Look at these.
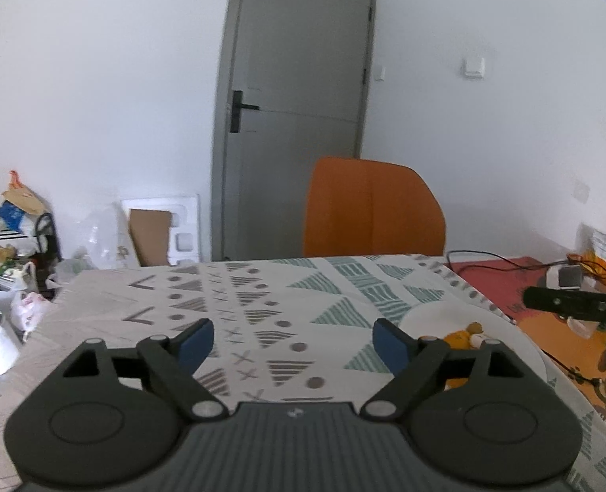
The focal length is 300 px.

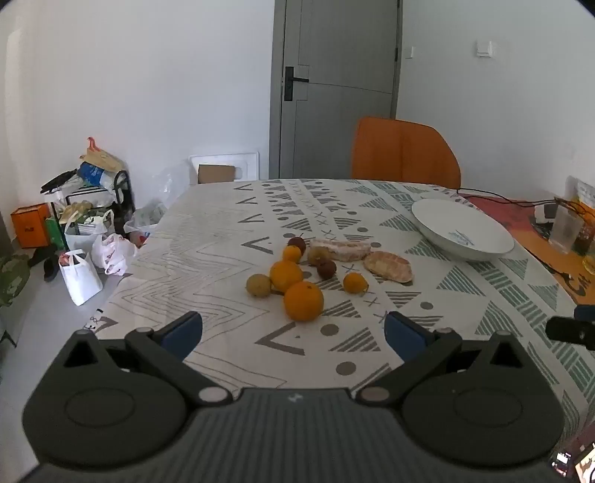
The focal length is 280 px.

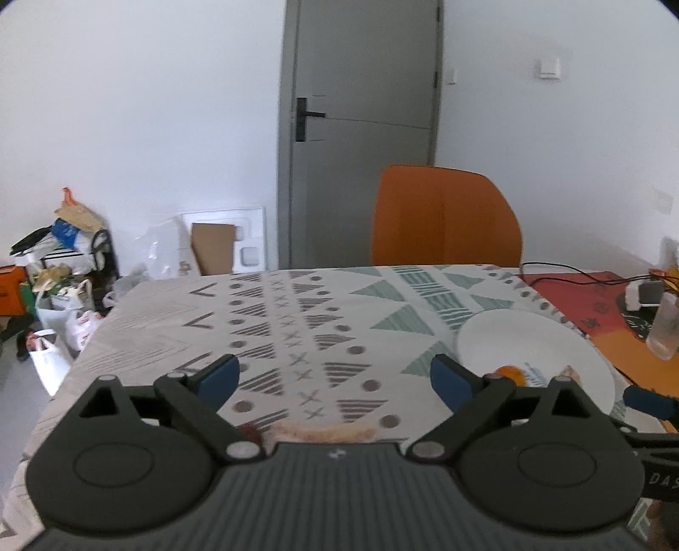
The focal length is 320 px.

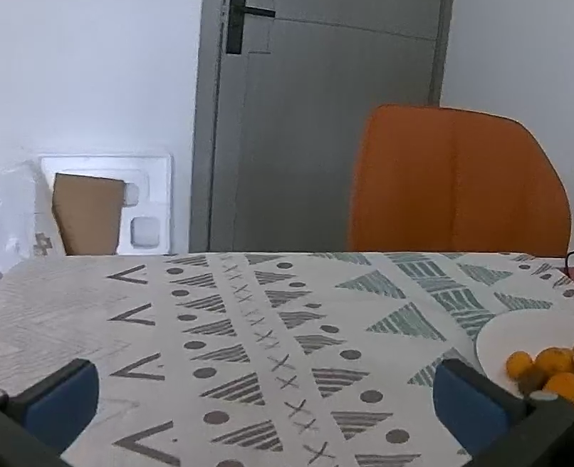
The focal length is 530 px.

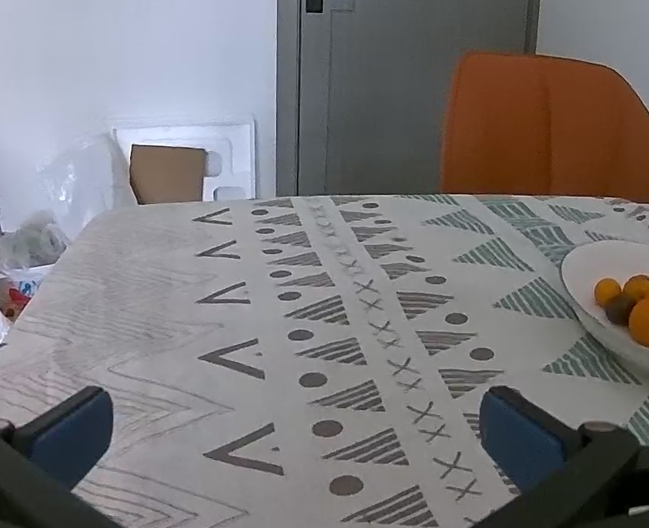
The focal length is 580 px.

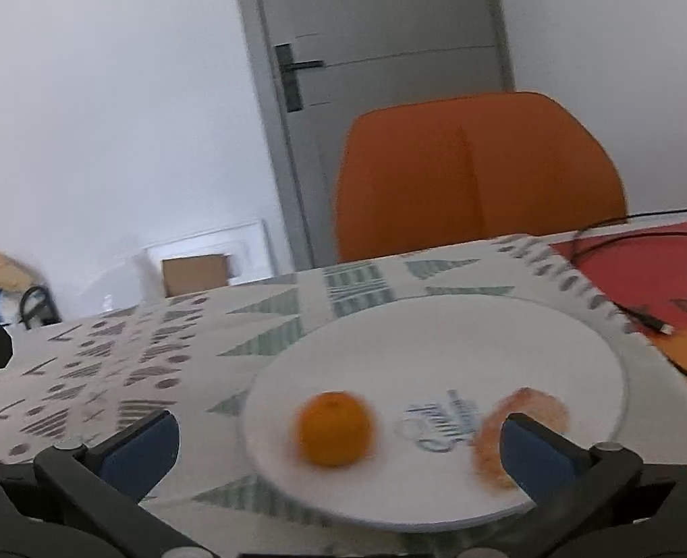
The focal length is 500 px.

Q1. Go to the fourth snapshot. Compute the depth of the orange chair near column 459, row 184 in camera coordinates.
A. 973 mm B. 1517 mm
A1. A

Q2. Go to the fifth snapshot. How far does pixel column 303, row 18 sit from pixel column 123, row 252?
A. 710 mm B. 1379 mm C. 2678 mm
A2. B

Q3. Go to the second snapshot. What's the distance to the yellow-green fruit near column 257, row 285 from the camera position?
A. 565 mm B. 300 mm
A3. B

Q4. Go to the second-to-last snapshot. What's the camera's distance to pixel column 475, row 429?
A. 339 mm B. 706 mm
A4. A

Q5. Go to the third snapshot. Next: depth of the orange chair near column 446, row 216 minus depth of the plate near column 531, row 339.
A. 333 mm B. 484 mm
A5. B

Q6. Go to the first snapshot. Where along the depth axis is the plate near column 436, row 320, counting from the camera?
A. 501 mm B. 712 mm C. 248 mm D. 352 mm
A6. D

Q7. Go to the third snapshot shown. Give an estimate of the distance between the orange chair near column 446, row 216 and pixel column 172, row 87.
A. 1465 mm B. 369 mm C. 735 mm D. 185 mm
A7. A

